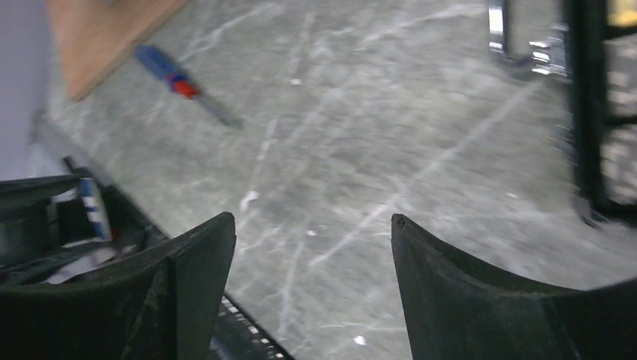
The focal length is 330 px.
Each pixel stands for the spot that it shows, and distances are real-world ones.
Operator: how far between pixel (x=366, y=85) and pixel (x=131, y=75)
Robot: 35.1 cm
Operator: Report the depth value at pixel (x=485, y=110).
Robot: 22.4 cm
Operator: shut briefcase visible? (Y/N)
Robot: N
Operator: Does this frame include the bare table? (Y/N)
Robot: N
